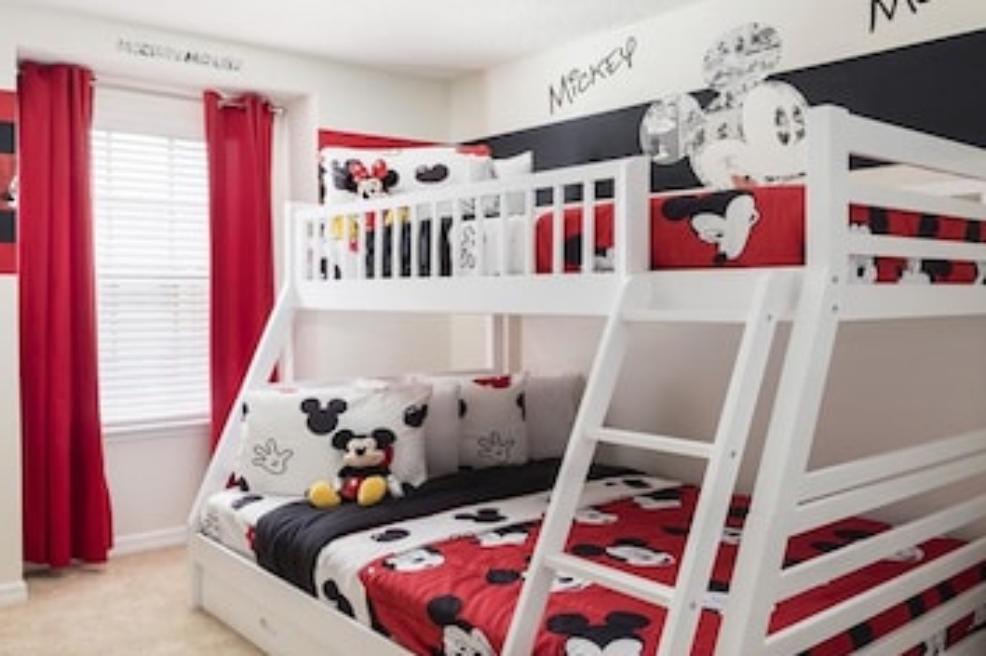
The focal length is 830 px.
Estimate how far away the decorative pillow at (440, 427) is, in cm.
309.2
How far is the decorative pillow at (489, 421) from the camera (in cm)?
319.3
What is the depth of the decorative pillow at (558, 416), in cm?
337.7
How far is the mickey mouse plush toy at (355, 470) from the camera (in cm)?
277.5
